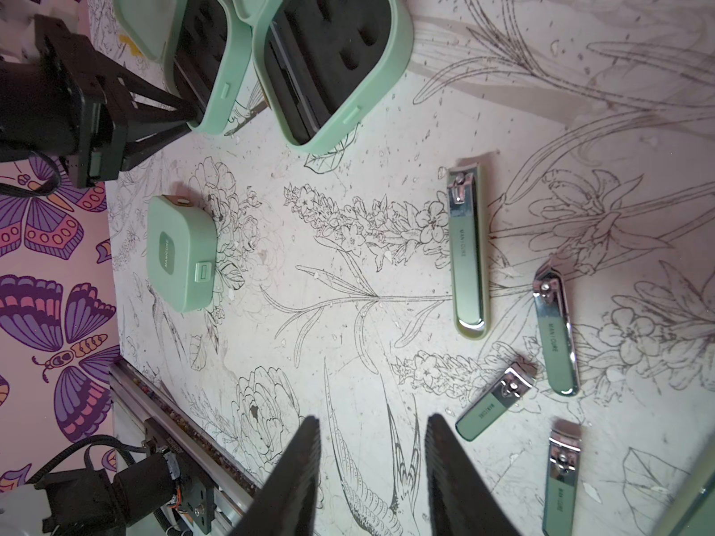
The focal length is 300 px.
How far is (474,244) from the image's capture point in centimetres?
15.0

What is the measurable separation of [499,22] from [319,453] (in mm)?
192

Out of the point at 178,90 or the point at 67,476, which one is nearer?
the point at 178,90

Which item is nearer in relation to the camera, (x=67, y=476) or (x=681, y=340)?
(x=681, y=340)

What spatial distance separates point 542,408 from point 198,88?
36.2 centimetres

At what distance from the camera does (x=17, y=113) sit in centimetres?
20.2

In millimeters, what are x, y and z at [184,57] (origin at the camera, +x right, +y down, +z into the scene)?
(-171, -196, 304)

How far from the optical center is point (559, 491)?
139 millimetres

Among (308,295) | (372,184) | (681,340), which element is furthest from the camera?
(308,295)

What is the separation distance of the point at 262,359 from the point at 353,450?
0.120 meters

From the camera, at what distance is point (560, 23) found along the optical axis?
0.127m

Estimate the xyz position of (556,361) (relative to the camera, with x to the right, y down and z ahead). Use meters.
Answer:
(0.093, 0.040, 0.136)

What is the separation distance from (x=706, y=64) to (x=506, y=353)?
13.3 centimetres

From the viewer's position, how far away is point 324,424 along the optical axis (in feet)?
0.829

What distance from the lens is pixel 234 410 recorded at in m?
0.344

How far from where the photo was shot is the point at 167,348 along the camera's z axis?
445mm

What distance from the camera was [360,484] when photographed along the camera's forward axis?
0.234 m
